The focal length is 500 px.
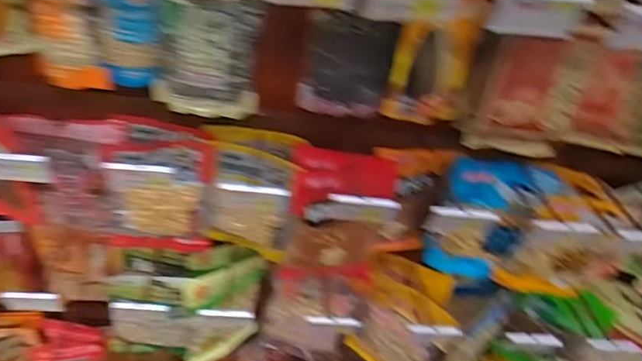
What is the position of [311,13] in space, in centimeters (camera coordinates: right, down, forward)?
(-1.4, -23.0, 68.4)

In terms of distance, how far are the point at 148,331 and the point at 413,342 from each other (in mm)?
533

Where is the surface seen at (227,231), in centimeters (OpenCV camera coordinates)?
(-16.4, 8.8, 86.0)

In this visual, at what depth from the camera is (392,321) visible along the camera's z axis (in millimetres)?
1040

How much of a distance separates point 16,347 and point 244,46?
2.972ft

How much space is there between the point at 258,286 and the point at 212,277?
0.136 metres

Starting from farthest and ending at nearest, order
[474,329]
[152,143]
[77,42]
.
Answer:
1. [474,329]
2. [152,143]
3. [77,42]

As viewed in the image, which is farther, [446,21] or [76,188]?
[76,188]

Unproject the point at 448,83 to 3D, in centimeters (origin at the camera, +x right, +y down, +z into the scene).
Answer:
(18.3, -14.1, 73.8)

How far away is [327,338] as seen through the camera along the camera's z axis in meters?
1.077

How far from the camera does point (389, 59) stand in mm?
711

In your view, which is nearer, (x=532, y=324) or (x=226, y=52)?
(x=226, y=52)

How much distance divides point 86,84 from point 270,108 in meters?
0.299

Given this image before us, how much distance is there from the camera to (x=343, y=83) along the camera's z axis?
74.8 centimetres

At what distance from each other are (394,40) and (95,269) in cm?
71.6

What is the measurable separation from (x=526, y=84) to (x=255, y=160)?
1.331 ft

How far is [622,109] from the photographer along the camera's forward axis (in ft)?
2.610

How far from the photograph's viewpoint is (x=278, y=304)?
40.43 inches

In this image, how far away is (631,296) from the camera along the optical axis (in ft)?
3.356

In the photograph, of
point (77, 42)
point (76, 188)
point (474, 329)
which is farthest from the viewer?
point (474, 329)

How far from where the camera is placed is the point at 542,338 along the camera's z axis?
853 millimetres

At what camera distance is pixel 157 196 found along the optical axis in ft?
2.563
